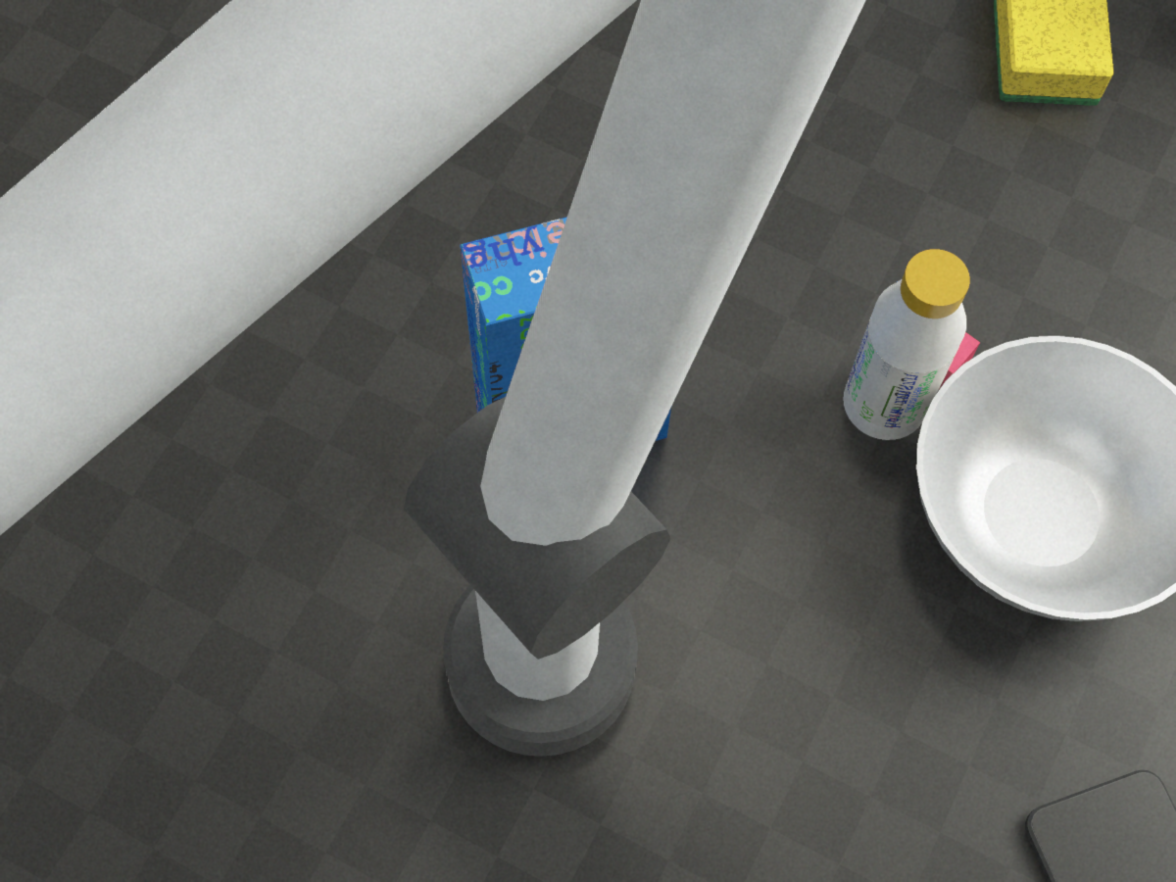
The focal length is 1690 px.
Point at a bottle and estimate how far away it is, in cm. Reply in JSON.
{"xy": [908, 346], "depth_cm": 81.1}
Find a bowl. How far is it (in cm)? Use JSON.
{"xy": [1055, 477], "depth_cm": 89.1}
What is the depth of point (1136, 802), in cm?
81.8
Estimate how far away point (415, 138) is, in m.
0.36
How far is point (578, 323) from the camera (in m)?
0.53
